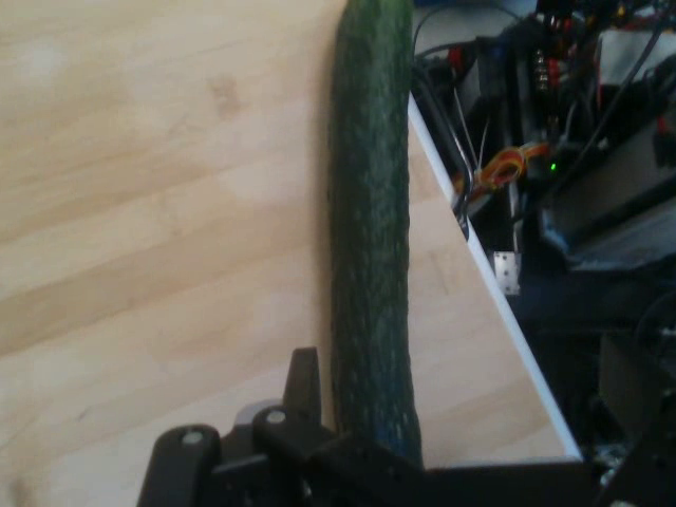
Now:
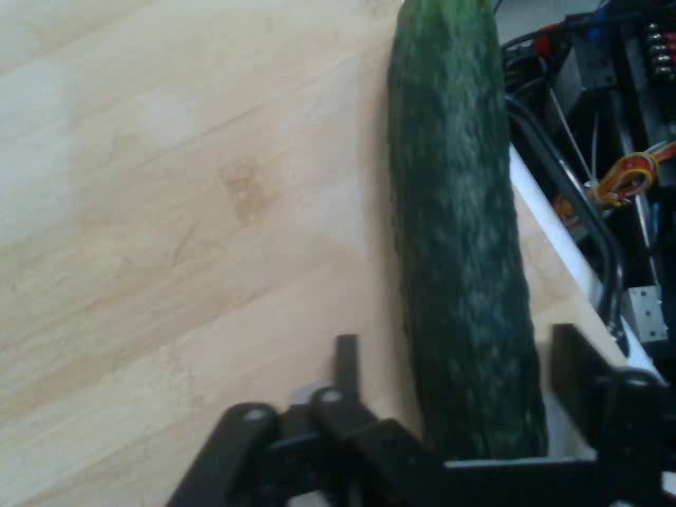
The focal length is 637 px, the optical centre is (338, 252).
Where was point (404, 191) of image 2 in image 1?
[337, 107]
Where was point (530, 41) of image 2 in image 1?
[446, 52]
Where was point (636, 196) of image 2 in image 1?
[509, 184]
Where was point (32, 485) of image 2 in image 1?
[50, 275]
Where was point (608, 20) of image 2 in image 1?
[507, 42]
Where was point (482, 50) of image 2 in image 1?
[398, 24]
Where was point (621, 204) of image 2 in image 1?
[497, 187]
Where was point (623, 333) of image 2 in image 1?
[465, 226]
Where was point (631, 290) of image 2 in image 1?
[495, 254]
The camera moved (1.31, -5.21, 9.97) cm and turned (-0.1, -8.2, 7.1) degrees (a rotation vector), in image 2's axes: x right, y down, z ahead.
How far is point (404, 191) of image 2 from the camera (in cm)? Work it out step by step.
Same point in image 1: (337, 107)
Lens distortion: small
Corrected for the turn = (337, 107) rotated by (0.1, 8.2, -7.1) degrees = (410, 100)
Disparity in y = 100 - 191 = -91 px
Pixels from centre = 100 - 252 = -152 px
Depth = (focal length * move down - pixels from centre * move ahead) / disparity = (637 * (-5.21) - (-152) * 9.97) / (-91) = (-3318.77 - (-1515.44)) / (-91) = -1803.33 / (-91) = 19.8 cm
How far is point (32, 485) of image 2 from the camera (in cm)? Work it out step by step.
Same point in image 1: (50, 275)
Lens distortion: small
Corrected for the turn = (50, 275) rotated by (0.1, 8.2, -7.1) degrees = (158, 301)
Disparity in y = 301 - 485 = -184 px
Pixels from centre = 301 - 252 = 49 px
Depth = (focal length * move down - pixels from centre * move ahead) / disparity = (637 * (-5.21) - 49 * 9.97) / (-184) = (-3318.77 - 488.53) / (-184) = -3807.3 / (-184) = 20.7 cm
